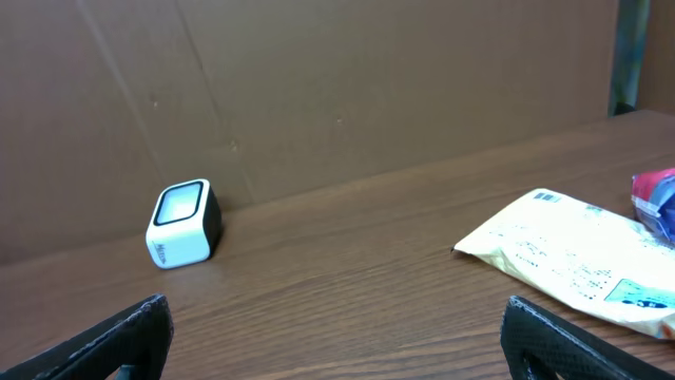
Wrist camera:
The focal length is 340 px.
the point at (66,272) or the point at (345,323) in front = the point at (345,323)
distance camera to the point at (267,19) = 528mm
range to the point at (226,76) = 562mm
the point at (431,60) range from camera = 560mm
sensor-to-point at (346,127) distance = 602mm
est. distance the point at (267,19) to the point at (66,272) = 577mm
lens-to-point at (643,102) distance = 598mm
